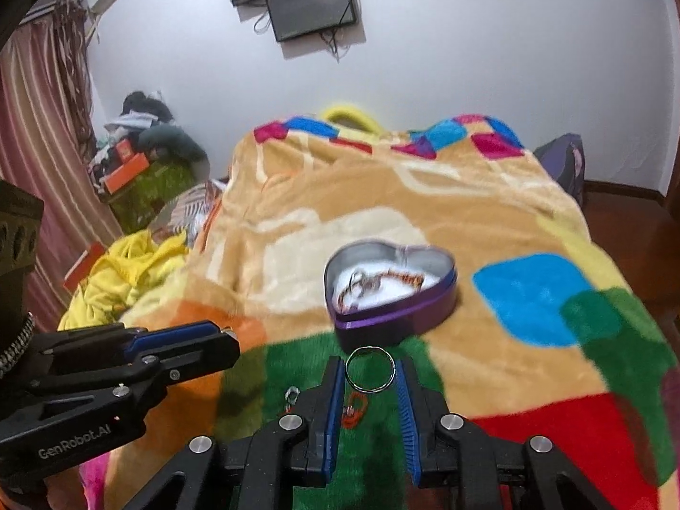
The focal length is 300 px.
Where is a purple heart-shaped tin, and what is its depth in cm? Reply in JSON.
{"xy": [386, 324], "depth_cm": 18.4}
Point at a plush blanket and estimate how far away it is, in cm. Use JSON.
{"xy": [547, 345], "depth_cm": 16.5}
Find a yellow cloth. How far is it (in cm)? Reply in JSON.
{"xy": [132, 265], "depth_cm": 53.1}
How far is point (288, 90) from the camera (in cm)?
121.0
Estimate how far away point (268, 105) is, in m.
1.272
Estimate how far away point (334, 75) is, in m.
1.142
